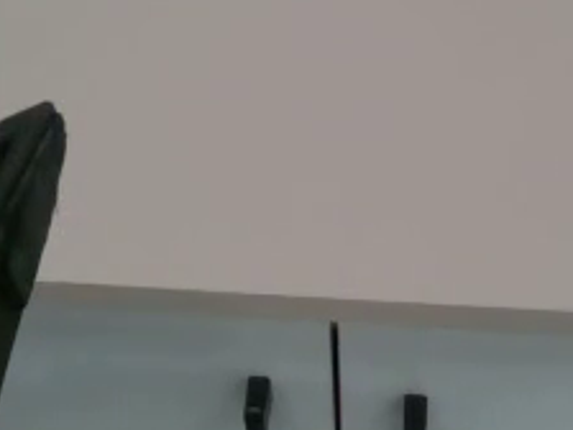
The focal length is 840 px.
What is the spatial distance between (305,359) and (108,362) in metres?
0.10

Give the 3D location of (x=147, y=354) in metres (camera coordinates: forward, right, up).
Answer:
(0.433, -0.069, -0.070)

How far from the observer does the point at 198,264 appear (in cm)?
38.4

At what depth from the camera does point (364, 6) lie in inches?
19.14

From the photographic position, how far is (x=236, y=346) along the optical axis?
1.380 ft

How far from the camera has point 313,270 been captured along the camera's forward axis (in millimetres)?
378

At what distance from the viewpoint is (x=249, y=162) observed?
0.42 metres

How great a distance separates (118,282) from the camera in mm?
383

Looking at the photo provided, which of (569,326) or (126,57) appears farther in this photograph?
(126,57)

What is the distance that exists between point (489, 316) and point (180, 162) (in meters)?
0.17

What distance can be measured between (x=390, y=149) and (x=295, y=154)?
47 millimetres

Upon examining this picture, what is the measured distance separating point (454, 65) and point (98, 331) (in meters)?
0.23

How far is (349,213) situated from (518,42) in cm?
15.4

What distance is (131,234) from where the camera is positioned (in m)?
0.40

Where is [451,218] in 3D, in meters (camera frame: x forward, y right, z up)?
(0.390, 0.077, -0.002)

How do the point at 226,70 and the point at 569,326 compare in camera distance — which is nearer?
the point at 569,326

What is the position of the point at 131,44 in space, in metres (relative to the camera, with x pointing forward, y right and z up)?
(0.475, -0.087, 0.096)

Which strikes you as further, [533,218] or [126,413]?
[126,413]

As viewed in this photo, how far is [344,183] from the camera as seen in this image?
0.41 meters

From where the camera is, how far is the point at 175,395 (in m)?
0.47

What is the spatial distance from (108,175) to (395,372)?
0.17 m
